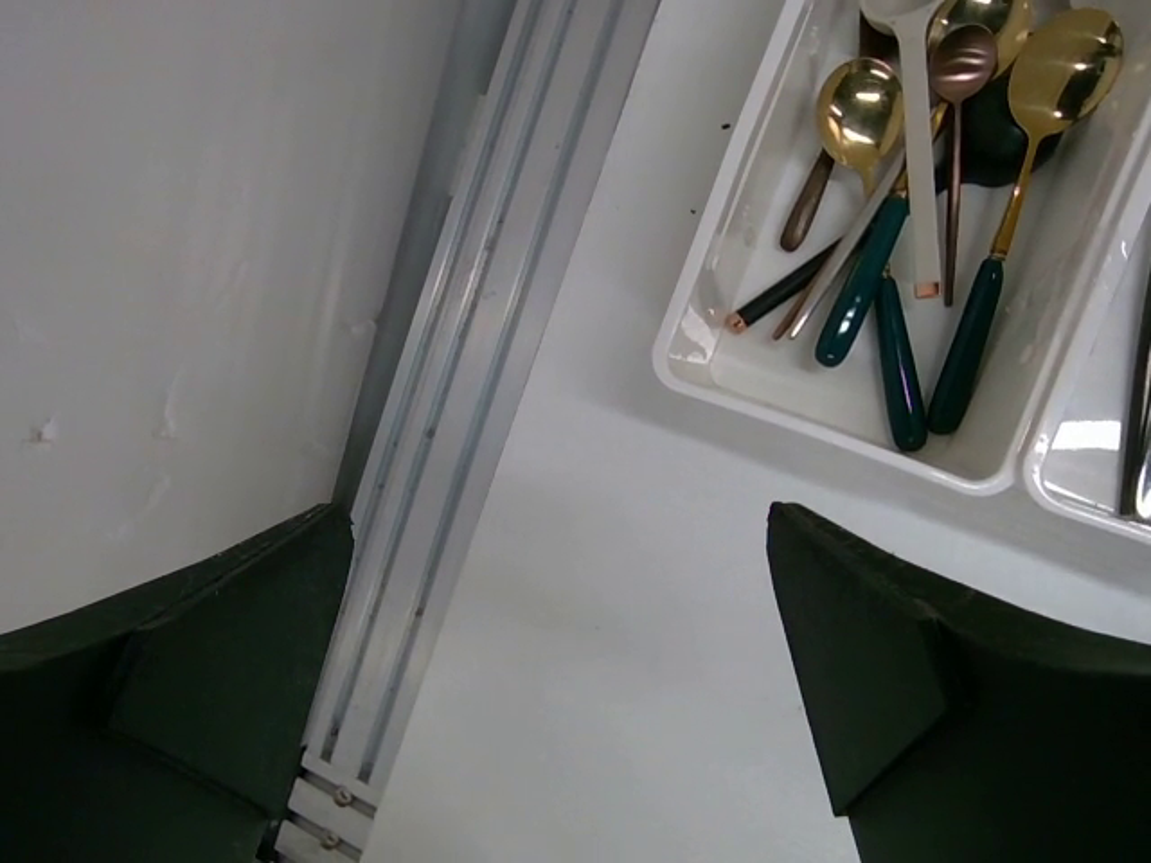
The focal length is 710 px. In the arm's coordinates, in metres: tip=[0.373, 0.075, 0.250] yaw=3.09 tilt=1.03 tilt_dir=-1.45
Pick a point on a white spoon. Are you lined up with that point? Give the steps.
White spoon: pixel (905, 27)
Where the gripper would land if lowered vertically: (691, 518)
Error right in the image ≈ 0.111 m
Error up in the image ≈ 0.225 m
Image right, in the arm's axes = (cos(yaw), sin(yaw)) = (cos(3.09), sin(3.09)) = (-0.999, 0.052)
Image up, in the arm's axes = (-sin(yaw), cos(yaw)) = (-0.052, -0.999)
Move = error right × image right + error up × image up = 0.111 × (-0.999, 0.052) + 0.225 × (-0.052, -0.999) = (-0.123, -0.219) m
Target = tip + move = (0.373, 0.075) + (-0.123, -0.219) = (0.250, -0.144) m
Distance to move = √((-0.123)² + (-0.219)²) = 0.251 m
Lined up (within 0.02 m)? 0.251 ≥ 0.02, so no
